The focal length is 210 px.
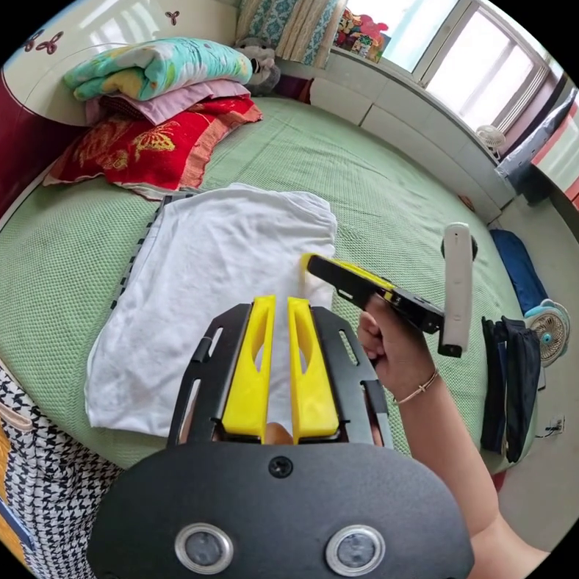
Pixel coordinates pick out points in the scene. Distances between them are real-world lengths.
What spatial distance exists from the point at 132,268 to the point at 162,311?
0.077 m

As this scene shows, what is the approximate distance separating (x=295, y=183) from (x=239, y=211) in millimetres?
240

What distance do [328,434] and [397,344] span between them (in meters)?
0.149

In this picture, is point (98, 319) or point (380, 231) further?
point (380, 231)

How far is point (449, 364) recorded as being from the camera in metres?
0.366

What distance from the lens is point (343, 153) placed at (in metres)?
0.705

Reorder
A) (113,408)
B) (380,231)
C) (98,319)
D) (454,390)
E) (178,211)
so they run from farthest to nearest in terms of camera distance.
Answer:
(380,231) → (454,390) → (178,211) → (98,319) → (113,408)

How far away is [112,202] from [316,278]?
1.430 ft

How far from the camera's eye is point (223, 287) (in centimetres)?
25.6

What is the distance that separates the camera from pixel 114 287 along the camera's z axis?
0.784ft

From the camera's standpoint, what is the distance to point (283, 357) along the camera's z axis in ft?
0.797

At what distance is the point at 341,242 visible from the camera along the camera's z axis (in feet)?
1.357

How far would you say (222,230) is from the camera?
29.2 cm

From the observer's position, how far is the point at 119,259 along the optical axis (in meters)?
0.262

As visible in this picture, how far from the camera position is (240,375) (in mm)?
74

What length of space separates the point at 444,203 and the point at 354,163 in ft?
2.116

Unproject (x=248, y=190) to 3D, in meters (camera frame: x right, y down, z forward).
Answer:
(-0.067, -0.167, 0.323)

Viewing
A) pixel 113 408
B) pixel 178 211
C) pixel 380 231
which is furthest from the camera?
pixel 380 231

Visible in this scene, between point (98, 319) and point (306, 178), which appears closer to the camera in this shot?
point (98, 319)

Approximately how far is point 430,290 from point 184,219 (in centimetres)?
54.4

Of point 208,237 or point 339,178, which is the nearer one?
point 208,237

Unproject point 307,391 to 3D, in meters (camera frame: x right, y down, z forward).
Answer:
(0.007, 0.037, 0.070)

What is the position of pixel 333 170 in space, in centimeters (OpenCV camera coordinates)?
(14.1, -38.0, 59.2)
